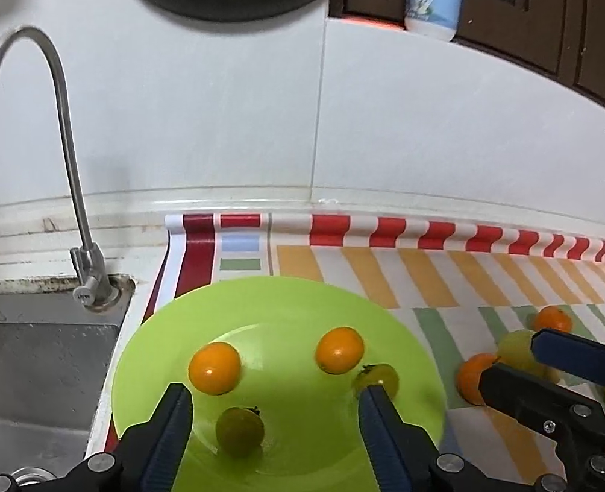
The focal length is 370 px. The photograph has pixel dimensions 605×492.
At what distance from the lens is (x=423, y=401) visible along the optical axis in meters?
0.22

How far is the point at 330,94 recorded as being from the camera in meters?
0.35

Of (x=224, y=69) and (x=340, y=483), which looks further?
(x=224, y=69)

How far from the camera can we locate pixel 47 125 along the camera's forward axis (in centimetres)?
31.5

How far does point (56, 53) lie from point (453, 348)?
1.286 feet

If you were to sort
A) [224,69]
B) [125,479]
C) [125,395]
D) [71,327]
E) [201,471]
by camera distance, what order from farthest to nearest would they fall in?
[224,69]
[71,327]
[125,395]
[201,471]
[125,479]

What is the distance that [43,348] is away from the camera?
0.30m

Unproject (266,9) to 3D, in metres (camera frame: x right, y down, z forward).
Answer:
(-0.028, -0.218, 0.288)

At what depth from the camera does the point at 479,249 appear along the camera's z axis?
44.8 centimetres

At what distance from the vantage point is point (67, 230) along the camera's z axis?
366 millimetres

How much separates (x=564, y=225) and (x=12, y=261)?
30.12 inches

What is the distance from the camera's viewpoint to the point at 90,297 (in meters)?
0.29

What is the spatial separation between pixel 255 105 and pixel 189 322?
0.718 feet

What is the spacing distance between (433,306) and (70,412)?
433mm

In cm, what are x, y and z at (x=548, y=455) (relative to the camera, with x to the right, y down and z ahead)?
(18.8, 14.5, 19.7)

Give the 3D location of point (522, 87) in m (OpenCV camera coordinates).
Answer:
(0.267, -0.201, 0.363)

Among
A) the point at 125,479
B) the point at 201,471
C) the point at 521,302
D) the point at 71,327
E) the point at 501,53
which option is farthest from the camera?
the point at 501,53

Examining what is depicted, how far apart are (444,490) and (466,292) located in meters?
0.34

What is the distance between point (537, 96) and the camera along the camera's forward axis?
369 millimetres

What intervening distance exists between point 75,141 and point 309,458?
37.3cm

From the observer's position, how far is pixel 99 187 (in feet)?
1.20

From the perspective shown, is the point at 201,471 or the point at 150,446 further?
the point at 201,471

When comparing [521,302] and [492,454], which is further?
[521,302]
